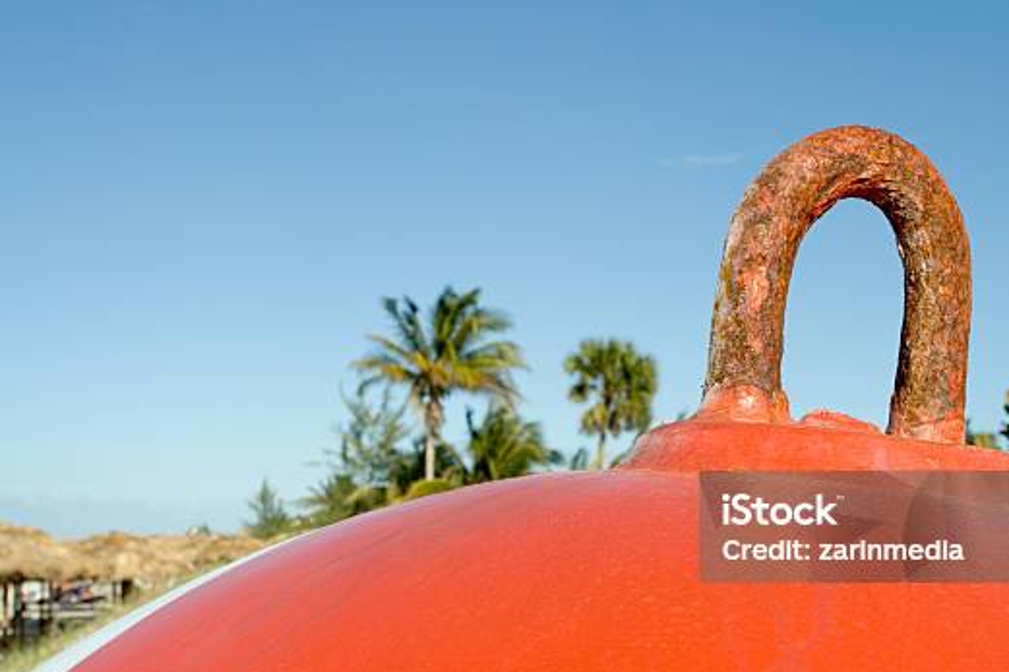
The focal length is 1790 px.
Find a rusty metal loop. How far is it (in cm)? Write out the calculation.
Position in the image: (773, 266)
Endpoints: (789, 417), (855, 126)
Size in the image = √((855 − 789)² + (417 − 126)²) = 298 px
Physical size ≈ 19.0 cm
Distance = focal length × physical size ÷ size in the image = 1790 × 19.0 ÷ 298 = 114.1 cm
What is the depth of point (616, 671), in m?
0.873
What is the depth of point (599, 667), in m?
0.876
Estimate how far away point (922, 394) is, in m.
1.172
